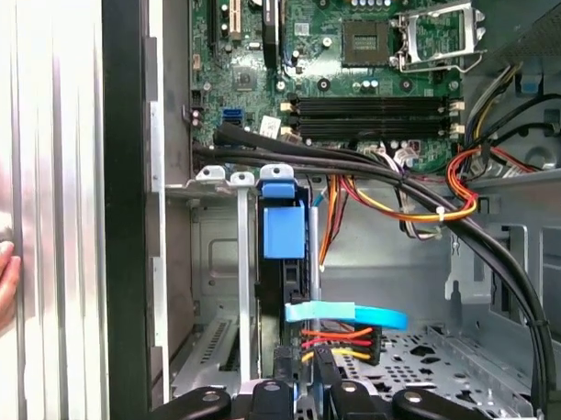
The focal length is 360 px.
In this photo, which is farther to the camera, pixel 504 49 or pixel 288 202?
pixel 504 49

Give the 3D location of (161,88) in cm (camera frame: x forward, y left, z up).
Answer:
(17.9, 5.9, 6.0)

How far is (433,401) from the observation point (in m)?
0.104

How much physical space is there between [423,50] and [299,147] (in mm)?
169

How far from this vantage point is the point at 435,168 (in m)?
0.326

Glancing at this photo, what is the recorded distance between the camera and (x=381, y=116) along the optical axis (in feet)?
1.071

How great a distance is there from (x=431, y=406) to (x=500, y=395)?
6.23 inches

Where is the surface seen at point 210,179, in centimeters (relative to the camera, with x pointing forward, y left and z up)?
(18.8, 3.6, 1.6)

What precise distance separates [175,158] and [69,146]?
0.135 metres

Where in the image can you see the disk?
[283,288]

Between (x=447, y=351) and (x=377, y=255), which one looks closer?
(x=447, y=351)

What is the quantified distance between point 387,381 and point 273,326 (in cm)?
10.6

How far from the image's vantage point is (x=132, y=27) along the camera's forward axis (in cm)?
17.2

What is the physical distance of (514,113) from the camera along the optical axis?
31.3 centimetres

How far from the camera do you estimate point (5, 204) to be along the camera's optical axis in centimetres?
34.5

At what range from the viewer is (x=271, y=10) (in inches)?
10.35

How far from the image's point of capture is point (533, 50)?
0.961 feet

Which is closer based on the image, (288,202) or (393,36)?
(288,202)
